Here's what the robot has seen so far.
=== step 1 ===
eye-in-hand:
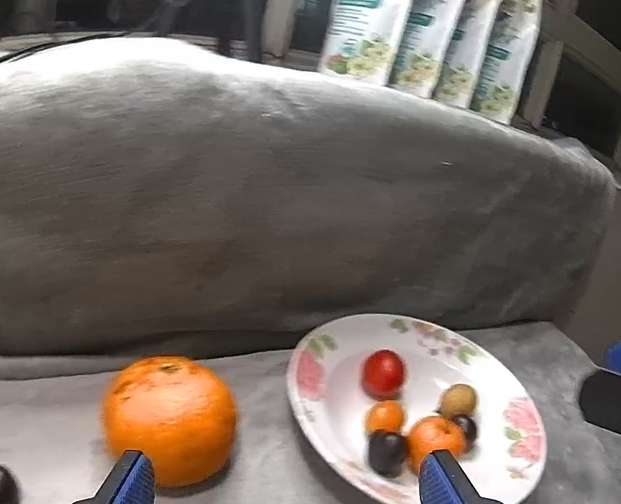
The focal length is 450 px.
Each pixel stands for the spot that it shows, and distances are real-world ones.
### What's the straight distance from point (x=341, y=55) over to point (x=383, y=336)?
About 30.6 centimetres apart.

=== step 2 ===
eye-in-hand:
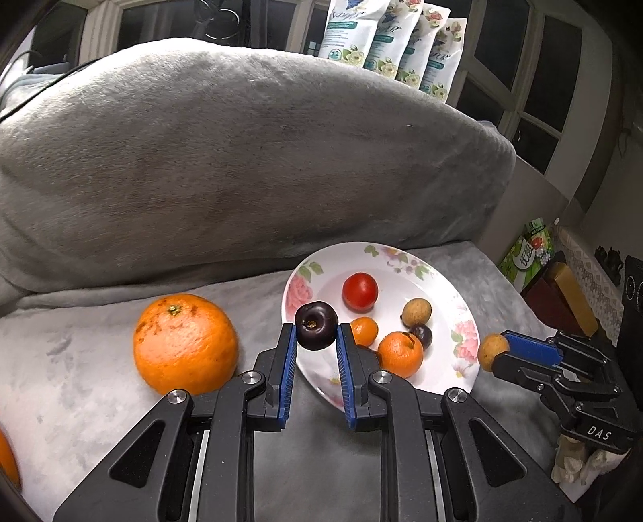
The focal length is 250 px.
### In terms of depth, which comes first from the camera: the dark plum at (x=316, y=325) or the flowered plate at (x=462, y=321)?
the dark plum

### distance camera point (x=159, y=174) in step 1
22.5 centimetres.

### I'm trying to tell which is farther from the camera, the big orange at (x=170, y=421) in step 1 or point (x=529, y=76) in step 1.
Point (x=529, y=76) in step 1, I'd say.

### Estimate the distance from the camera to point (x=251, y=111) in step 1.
Maybe 23.7 centimetres.

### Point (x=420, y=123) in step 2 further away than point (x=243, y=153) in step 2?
yes

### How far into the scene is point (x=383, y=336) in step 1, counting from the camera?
I'd say 33.3 centimetres.

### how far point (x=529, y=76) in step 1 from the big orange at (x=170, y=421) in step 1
My estimate is 151.1 centimetres.

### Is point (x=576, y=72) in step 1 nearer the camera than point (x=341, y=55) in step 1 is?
no

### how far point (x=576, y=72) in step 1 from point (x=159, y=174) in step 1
It's about 163.7 centimetres.

